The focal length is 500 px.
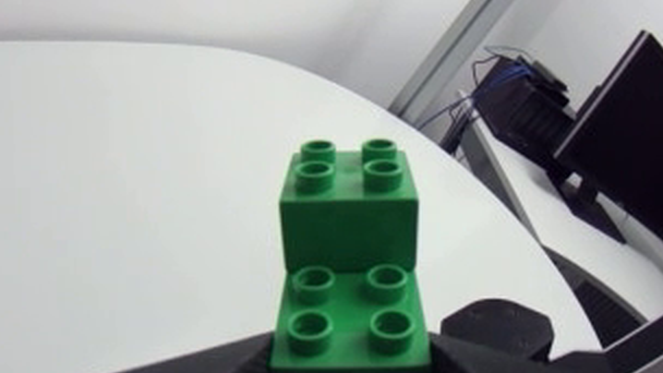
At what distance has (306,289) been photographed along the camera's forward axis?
107mm

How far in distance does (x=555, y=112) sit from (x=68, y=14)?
1.274m

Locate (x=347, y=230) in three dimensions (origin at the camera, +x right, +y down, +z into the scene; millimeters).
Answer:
(4, 10, 116)

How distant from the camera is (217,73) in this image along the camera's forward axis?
2.511 ft

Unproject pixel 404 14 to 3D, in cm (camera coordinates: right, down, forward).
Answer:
(18.2, -43.7, 119.5)

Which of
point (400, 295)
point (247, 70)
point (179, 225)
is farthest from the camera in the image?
point (247, 70)

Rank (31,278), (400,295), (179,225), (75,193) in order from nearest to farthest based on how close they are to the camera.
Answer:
(400,295) → (31,278) → (75,193) → (179,225)

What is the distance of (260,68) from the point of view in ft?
2.847

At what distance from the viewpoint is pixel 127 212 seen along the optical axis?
0.454 meters

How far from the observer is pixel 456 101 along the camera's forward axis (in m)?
1.527

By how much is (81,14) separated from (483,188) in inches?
32.77

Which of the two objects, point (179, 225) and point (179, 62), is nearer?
point (179, 225)

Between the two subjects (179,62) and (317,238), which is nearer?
(317,238)

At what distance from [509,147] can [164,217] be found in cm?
118.0

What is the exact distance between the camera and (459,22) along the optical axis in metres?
0.971

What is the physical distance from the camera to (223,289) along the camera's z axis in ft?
1.476

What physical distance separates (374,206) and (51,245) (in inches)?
14.35

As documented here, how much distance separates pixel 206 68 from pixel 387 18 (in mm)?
561

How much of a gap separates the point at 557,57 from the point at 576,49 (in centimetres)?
10.2

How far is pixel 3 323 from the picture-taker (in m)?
0.298

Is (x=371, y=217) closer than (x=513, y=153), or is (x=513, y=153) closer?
(x=371, y=217)

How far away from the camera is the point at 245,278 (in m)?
0.476

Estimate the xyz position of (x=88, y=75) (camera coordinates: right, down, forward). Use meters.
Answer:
(-0.316, -0.147, 0.579)
